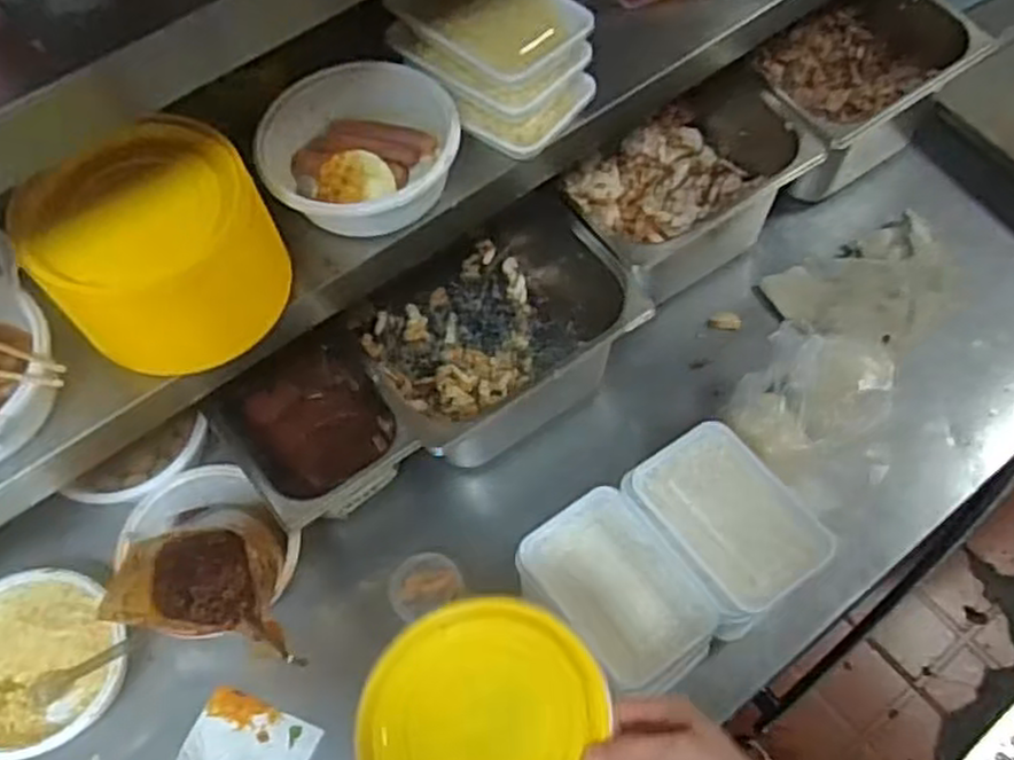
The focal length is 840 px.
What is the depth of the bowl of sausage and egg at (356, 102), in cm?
72.8
